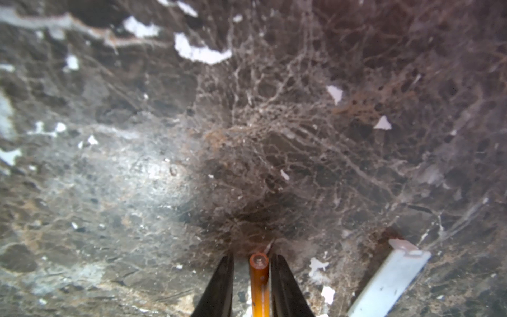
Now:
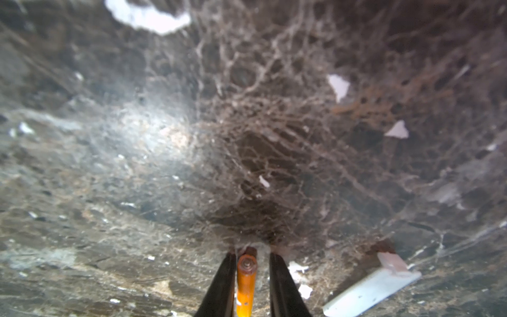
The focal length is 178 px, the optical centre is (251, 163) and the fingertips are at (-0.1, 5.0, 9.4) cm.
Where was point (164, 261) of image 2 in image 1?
[191, 270]
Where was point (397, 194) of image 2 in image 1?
[394, 178]
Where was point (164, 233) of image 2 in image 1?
[195, 236]
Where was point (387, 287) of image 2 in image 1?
[404, 272]
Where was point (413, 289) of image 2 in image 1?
[429, 280]
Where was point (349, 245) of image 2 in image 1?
[362, 234]
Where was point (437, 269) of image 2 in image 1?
[445, 254]
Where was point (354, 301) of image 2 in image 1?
[377, 295]
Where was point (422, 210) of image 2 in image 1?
[417, 192]
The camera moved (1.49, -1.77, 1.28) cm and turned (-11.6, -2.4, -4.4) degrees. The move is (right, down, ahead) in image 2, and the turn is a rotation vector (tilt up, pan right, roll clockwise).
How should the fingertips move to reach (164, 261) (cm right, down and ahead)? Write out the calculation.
Match in image 1: (191, 270)
Lens distortion: small
Corrected for the turn = (191, 270) rotated by (11.6, 2.4, 4.4) degrees = (198, 221)
Parallax in y = 221 - 261 = -40 px
Pixels from centre = 221 - 163 = 58 px
Depth = (focal length * move down - pixels from centre * move ahead) / parallax = (178 * (-1.77) - 58 * 1.28) / (-40) = (-315.06 - 74.24) / (-40) = -389.3 / (-40) = 9.7 cm
Right of the camera ~ -4.8 cm
Down from the camera ~ 5.0 cm
Offset = (right, down, depth) - fingertips = (-4.8, 5.0, 9.7) - (-0.1, 5.0, 9.4) = (-4.7, 0.0, 0.3) cm
Is that point where the fingertips would close? maybe
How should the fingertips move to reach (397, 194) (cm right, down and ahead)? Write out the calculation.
Match in image 1: (394, 178)
Lens distortion: small
Corrected for the turn = (394, 178) rotated by (11.6, 2.4, 4.4) degrees = (406, 153)
Parallax in y = 153 - 194 = -41 px
Pixels from centre = 153 - 163 = -10 px
Depth = (focal length * move down - pixels from centre * move ahead) / parallax = (178 * (-1.77) - (-10) * 1.28) / (-41) = (-315.06 - (-12.8)) / (-41) = -302.26 / (-41) = 7.4 cm
Right of the camera = (x - centre x) * depth / focal length = (397 - 251) * 7.4 / 178 = 6.1 cm
Down from the camera = (y - centre y) * depth / focal length = (194 - 163) * 7.4 / 178 = 1.3 cm
Offset = (right, down, depth) - fingertips = (6.1, 1.3, 7.4) - (-0.1, 5.0, 9.4) = (6.2, -3.7, -2.0) cm
Is that point where the fingertips would close? no
